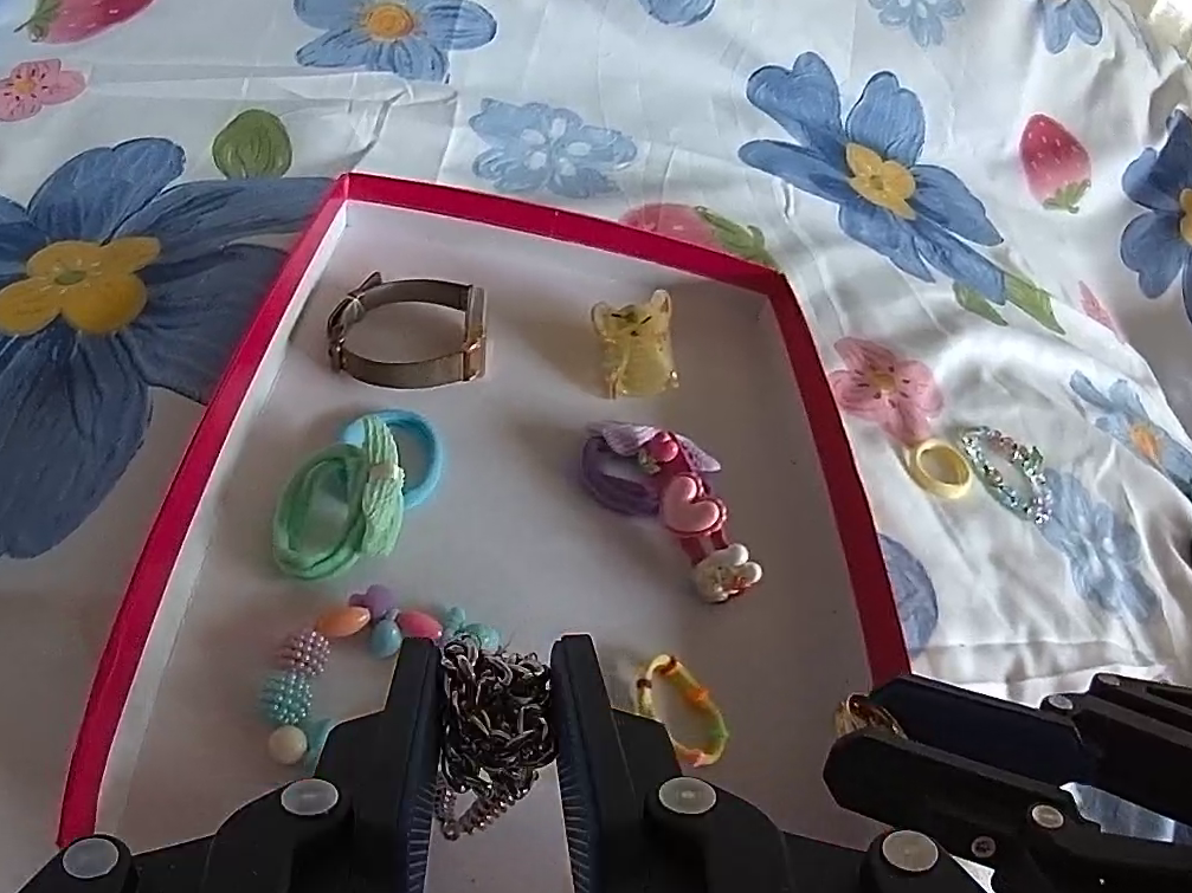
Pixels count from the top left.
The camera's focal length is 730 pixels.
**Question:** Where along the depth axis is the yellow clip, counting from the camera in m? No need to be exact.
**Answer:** Depth: 0.27 m.

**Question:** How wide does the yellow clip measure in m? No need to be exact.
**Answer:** Roughly 0.03 m.

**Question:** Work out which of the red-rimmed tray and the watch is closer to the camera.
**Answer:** The red-rimmed tray is nearer the lens.

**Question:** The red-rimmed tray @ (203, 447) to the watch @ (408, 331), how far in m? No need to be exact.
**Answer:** Close to 0.11 m.

